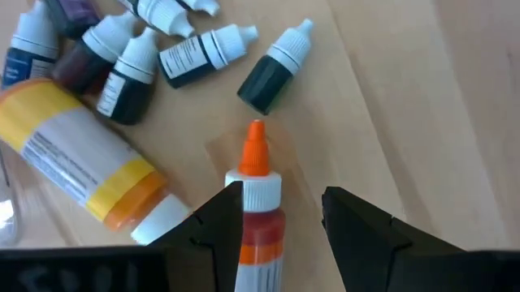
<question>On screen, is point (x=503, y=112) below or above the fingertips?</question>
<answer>Point (x=503, y=112) appears above the fingertips in the picture.</answer>
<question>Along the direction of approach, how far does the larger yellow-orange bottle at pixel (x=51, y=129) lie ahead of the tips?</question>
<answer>Around 1.3 cm forward.</answer>
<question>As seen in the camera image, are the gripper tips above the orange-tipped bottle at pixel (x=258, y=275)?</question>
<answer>Yes.</answer>
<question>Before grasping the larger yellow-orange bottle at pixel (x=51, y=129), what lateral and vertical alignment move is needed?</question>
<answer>That's 10.2 cm left and 2.5 cm up.</answer>
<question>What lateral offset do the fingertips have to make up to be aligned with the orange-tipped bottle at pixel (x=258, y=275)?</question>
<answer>From here, 1.2 cm left.</answer>
